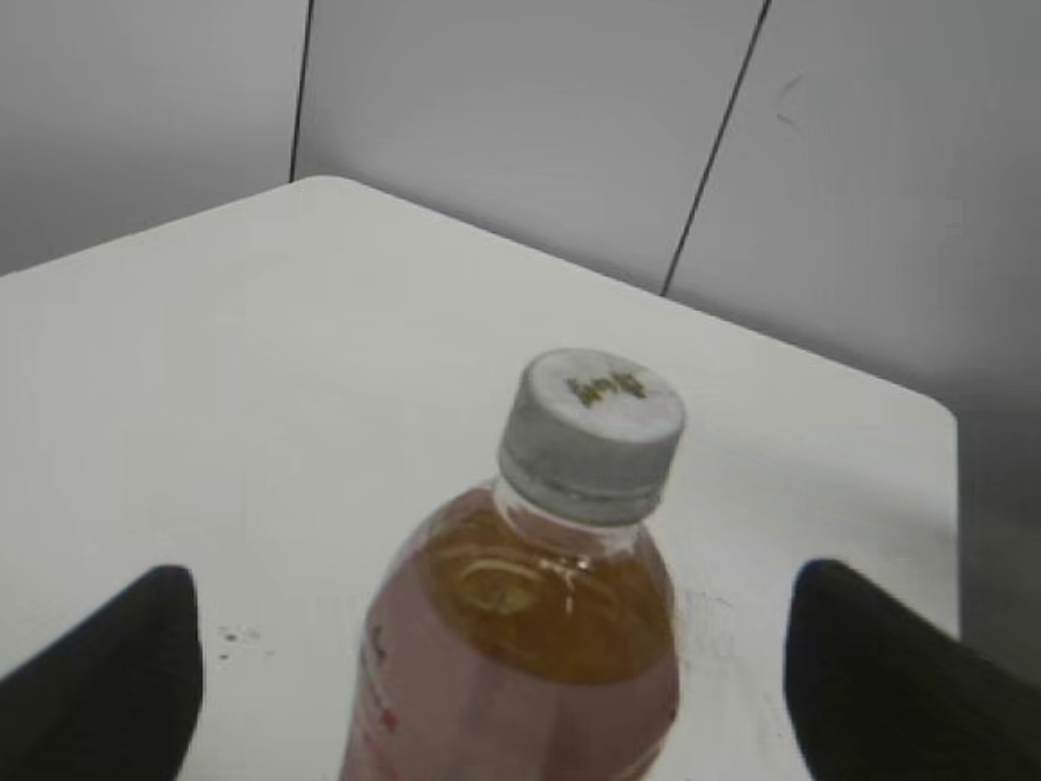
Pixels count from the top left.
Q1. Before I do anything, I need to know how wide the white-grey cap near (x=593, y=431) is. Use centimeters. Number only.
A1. 2.8

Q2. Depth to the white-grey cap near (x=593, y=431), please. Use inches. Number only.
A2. 5.6

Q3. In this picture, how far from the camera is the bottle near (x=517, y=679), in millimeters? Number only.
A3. 151

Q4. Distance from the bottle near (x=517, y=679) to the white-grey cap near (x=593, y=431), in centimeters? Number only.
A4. 4.5

